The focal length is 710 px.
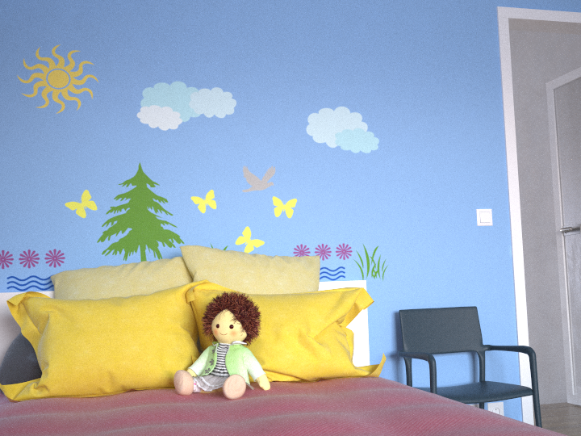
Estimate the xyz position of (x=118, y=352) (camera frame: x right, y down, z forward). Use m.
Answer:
(-0.54, 0.42, 2.26)

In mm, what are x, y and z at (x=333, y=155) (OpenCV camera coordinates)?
(196, -283, 3230)

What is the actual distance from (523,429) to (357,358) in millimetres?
1615

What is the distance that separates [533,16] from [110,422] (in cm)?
284

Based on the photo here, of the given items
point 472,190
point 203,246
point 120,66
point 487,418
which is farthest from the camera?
point 472,190

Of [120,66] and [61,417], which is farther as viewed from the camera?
[120,66]

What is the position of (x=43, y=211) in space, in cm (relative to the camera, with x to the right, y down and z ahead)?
(-100, -3, 294)

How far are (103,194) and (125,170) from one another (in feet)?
0.43

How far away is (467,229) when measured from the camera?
10.9 feet

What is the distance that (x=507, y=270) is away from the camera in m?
3.35

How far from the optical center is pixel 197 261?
2.77m

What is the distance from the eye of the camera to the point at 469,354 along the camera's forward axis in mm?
3263

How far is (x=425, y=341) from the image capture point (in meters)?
3.14

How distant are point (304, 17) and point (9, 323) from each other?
1.81 meters

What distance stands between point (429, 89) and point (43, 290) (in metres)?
1.93

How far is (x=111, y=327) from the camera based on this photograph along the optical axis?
2301mm

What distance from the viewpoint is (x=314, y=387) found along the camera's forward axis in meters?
2.27

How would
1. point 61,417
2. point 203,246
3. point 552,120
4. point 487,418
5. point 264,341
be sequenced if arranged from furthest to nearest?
point 552,120, point 203,246, point 264,341, point 61,417, point 487,418

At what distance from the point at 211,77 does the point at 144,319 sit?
1.25 m

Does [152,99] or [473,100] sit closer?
[152,99]

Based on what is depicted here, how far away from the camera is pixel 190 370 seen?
7.44 ft

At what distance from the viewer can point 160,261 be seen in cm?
281

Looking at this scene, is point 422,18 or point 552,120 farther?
point 552,120
